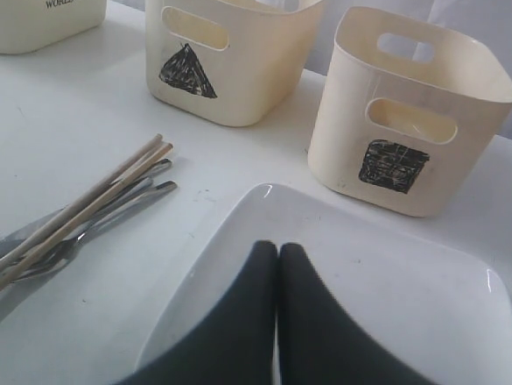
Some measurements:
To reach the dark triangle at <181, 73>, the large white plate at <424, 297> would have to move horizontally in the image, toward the left.
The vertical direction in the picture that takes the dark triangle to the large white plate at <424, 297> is down.
